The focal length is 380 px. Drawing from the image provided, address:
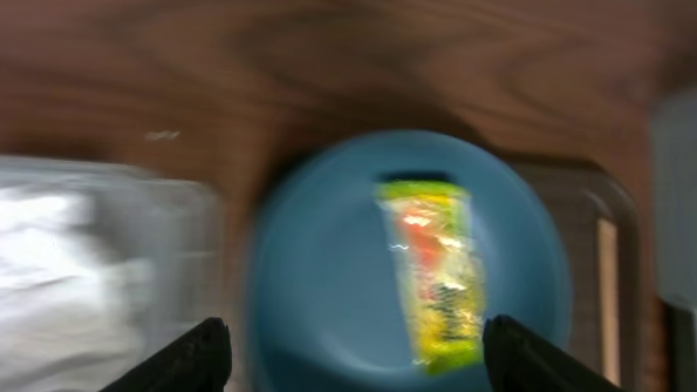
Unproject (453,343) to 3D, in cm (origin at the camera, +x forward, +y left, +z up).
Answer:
(26.4, -7.4, -10.3)

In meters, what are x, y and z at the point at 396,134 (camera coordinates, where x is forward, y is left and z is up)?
(0.232, -0.029, 0.037)

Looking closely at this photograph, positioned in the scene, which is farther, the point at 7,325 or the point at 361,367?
the point at 361,367

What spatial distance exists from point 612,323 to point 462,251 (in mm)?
146

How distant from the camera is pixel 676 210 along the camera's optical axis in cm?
30.0

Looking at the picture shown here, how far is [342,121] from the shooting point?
28.0cm

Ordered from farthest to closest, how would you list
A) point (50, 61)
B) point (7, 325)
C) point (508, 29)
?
1. point (508, 29)
2. point (50, 61)
3. point (7, 325)

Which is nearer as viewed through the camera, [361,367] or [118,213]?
[118,213]

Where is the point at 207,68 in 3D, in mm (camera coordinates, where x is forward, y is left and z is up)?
(267, 98, 89)

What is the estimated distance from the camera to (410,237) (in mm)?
266

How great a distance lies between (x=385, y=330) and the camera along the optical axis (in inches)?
10.63

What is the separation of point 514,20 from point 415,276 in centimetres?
22.3

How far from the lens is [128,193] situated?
0.789 feet

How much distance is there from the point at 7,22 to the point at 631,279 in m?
0.490

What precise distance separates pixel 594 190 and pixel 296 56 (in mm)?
259

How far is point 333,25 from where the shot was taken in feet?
0.936

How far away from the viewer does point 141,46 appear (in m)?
0.261

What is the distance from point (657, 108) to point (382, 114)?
9.76 inches

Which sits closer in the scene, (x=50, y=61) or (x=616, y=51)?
(x=50, y=61)

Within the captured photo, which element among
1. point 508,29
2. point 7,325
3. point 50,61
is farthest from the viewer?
point 508,29

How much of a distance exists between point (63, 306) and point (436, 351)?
233 mm

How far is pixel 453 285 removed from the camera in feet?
0.869

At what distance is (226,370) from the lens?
0.097m
